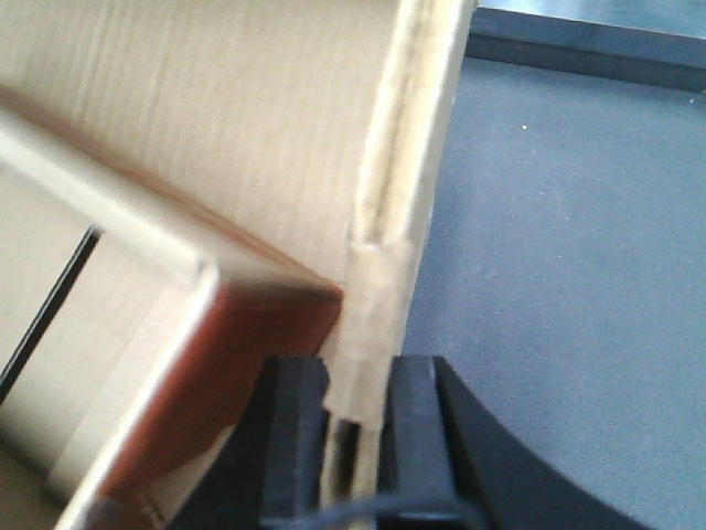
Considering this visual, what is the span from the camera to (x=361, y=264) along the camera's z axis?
0.320 ft

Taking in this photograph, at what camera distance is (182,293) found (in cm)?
24.9

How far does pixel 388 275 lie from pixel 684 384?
0.519 metres

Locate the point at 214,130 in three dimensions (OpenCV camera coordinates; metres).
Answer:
(-0.068, -0.058, 0.269)

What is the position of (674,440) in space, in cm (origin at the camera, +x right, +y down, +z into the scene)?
(27.8, 16.6, 47.6)

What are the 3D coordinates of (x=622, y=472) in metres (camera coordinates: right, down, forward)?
(0.227, 0.188, 0.462)

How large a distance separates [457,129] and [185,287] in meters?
0.544

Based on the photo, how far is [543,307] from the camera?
55.8 cm

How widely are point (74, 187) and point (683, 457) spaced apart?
521mm

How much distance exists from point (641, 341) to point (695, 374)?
5.2 cm

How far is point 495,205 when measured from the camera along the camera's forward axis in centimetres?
64.0

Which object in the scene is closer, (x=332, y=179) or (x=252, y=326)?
(x=252, y=326)

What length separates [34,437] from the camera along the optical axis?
0.255 meters

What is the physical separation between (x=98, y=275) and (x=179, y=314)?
0.164 feet

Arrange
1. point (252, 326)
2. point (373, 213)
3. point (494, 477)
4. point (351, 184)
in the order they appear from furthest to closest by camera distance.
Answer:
1. point (351, 184)
2. point (252, 326)
3. point (373, 213)
4. point (494, 477)

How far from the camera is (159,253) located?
11.3 cm

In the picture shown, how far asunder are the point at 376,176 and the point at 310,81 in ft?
0.514

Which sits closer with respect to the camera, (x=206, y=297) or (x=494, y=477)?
(x=494, y=477)

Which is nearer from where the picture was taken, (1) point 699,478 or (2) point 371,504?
(2) point 371,504

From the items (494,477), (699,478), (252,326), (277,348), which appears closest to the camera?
(494,477)

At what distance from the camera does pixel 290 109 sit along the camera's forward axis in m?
0.250

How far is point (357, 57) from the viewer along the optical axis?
0.756ft

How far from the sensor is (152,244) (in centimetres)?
11.4
